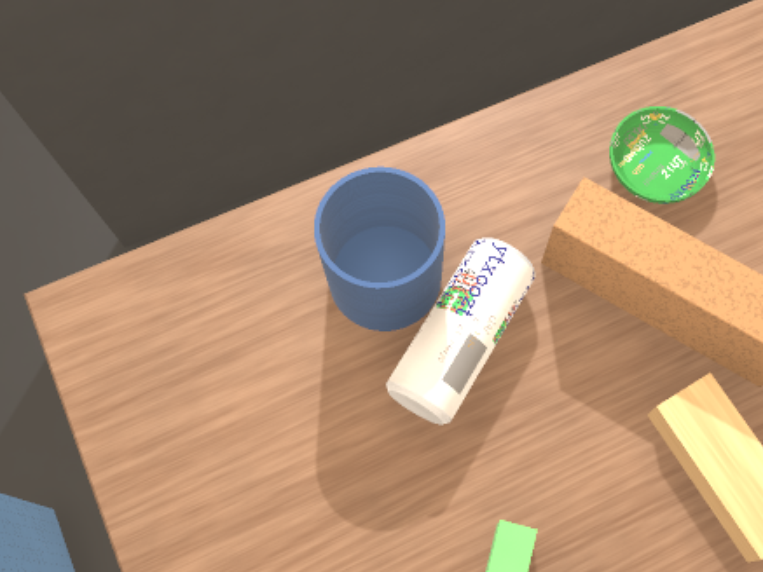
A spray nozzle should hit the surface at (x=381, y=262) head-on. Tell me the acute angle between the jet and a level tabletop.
90°.
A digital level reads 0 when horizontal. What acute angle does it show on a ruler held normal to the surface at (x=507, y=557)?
90°.
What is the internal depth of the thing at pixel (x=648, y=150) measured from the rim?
1.9 cm.
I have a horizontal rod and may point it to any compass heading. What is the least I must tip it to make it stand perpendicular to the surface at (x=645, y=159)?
90°.
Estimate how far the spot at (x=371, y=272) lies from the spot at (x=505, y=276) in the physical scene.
11.0 cm.
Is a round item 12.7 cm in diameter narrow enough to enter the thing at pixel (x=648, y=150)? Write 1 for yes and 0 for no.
0
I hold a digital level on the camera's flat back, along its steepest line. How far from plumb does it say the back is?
71°.
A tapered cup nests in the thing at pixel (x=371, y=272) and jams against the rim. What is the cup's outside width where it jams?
8.0 cm.
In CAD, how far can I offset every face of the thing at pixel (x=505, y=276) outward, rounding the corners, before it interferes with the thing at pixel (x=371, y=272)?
0.5 cm.
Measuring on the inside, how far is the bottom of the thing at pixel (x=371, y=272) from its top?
9.6 cm.
